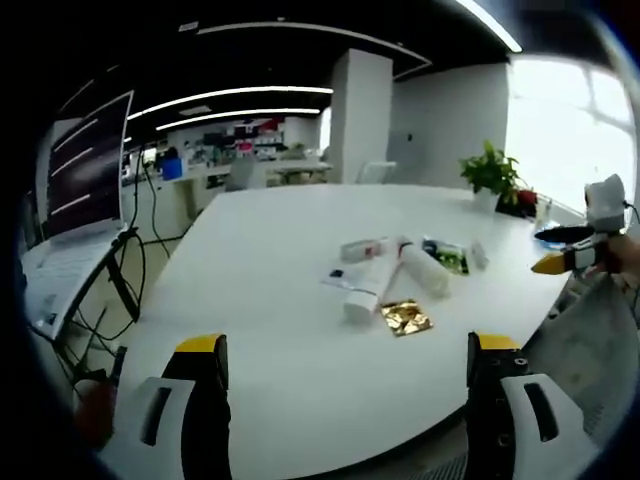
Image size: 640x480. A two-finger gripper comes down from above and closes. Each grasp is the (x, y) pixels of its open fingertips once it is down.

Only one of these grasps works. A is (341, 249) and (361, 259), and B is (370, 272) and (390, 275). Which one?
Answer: A

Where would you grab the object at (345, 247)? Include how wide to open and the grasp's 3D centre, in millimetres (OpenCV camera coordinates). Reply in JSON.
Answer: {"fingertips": [[361, 270], [399, 276]], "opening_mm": 71, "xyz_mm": [71, 49, 376]}

